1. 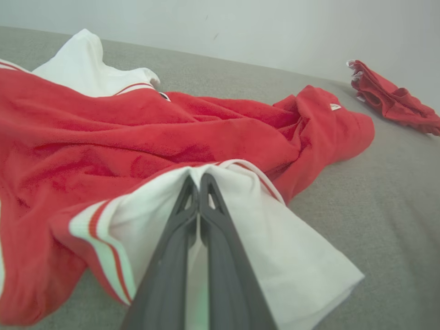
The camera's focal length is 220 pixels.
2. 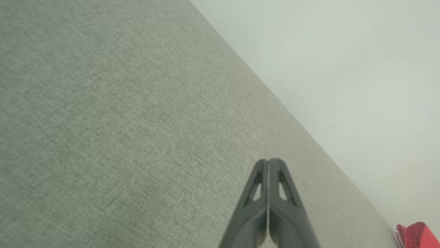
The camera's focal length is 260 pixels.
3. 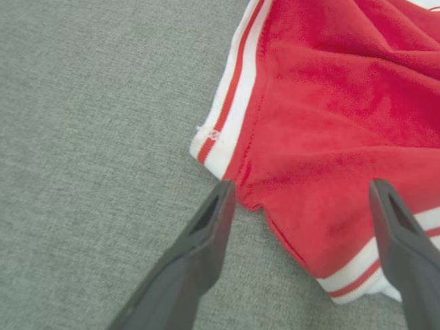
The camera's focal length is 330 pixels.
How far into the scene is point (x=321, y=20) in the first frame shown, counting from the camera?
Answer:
Roughly 24.3 in from the viewpoint.
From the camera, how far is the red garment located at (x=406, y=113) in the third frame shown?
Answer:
Maybe 6.4 in.
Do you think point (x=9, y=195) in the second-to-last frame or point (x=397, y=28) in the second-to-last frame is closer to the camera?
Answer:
Point (x=9, y=195) in the second-to-last frame is nearer the lens.
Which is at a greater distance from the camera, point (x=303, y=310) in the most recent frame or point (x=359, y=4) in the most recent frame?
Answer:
Point (x=359, y=4) in the most recent frame lies farther out.
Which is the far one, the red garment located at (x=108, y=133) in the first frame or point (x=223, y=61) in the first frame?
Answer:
point (x=223, y=61) in the first frame
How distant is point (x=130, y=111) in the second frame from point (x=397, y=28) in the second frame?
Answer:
About 21.6 in.
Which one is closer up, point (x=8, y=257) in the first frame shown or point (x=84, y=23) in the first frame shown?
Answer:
Should be point (x=8, y=257) in the first frame shown.
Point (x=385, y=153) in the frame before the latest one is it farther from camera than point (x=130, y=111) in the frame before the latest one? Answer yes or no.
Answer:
Yes
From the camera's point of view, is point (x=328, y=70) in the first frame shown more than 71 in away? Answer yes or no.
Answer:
No
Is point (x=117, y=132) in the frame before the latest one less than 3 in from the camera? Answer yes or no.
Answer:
No
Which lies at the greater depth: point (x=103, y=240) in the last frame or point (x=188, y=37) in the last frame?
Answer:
Point (x=188, y=37) in the last frame is more distant.
